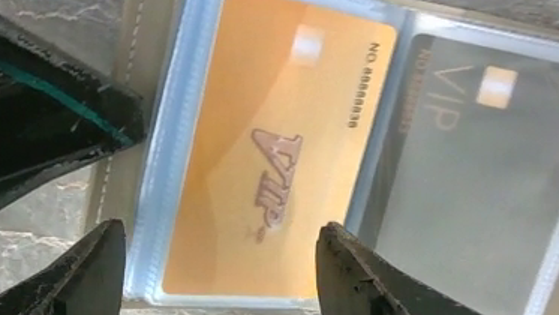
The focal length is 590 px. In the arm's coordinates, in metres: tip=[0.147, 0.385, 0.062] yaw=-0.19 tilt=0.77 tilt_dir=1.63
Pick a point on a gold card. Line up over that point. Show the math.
Gold card: at (297, 68)
Where the gripper would land: (231, 223)
Offset right in the image ≈ 0.017 m
Offset up in the image ≈ 0.042 m
Image right, in the arm's axes = (cos(yaw), sin(yaw)) = (cos(-0.19), sin(-0.19)) = (0.982, -0.189)
Image up, in the arm's axes = (-sin(yaw), cos(yaw)) = (0.189, 0.982)
Move = offset right × image right + offset up × image up = 0.017 × (0.982, -0.189) + 0.042 × (0.189, 0.982) = (0.025, 0.038) m
Goal = tip + move = (0.147, 0.385) + (0.025, 0.038) = (0.172, 0.423) m
Distance to move = √(0.025² + 0.038²) = 0.045 m
Lined up before the move (within 0.02 m)? 0.045 ≥ 0.02, so no
